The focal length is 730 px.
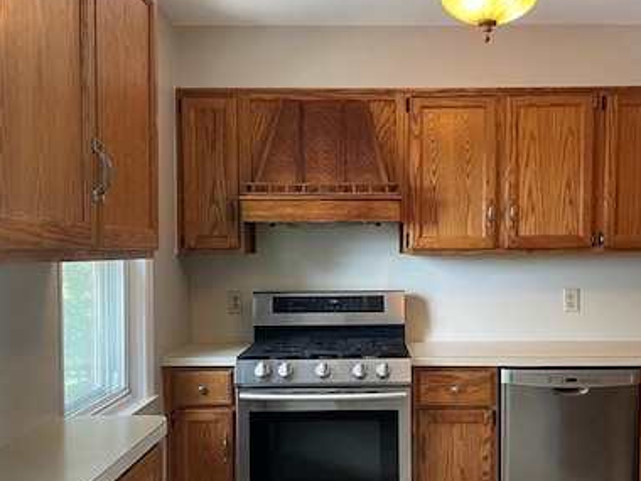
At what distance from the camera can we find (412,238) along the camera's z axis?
3412mm

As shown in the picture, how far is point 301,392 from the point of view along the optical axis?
303cm

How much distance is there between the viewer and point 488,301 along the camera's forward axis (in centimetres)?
366

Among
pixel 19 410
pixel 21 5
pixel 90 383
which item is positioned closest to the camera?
pixel 21 5

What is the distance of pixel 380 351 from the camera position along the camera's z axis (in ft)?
10.3

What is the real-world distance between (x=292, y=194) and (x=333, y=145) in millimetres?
323

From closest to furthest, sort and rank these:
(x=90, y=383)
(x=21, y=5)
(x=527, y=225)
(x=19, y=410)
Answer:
(x=21, y=5) < (x=19, y=410) < (x=90, y=383) < (x=527, y=225)

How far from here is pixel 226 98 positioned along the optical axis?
11.5ft

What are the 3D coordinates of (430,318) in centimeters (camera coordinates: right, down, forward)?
(57, 40, 367)

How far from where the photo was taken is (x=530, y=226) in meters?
3.37

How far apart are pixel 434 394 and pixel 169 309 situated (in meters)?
1.26

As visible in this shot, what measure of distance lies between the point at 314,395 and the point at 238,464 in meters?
0.45

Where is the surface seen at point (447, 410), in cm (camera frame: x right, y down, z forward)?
(56, 75, 312)

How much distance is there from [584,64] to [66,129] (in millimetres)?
2659

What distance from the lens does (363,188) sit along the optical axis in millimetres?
3297

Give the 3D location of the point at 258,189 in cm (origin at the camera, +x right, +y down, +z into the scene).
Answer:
(-27, -22, 333)

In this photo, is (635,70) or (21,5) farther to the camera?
(635,70)

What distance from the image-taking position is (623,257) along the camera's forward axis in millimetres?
3601

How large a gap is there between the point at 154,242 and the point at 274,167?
1223 mm

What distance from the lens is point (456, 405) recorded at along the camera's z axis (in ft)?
10.2

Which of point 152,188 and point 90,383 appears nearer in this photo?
point 152,188

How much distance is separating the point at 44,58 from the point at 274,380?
185 cm

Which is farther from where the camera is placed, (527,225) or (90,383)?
(527,225)
